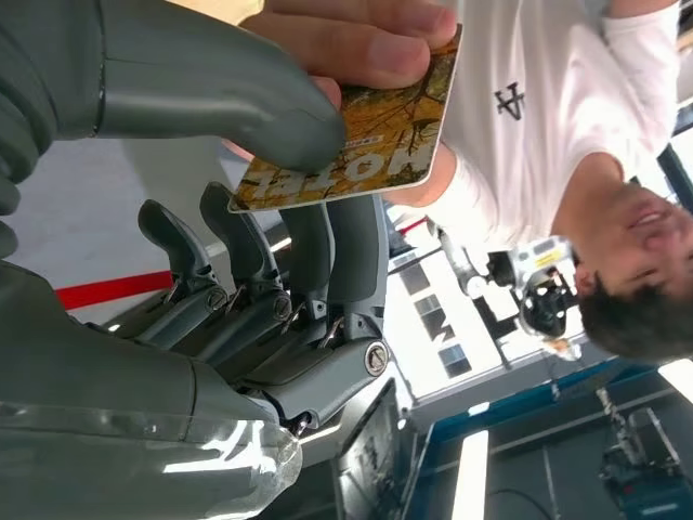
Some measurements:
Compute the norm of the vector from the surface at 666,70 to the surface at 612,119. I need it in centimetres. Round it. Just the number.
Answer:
9
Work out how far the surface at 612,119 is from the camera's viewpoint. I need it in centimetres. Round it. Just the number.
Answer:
68
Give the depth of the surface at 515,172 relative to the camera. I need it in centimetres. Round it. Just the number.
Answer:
72
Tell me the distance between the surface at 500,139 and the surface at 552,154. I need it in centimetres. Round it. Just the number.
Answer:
8
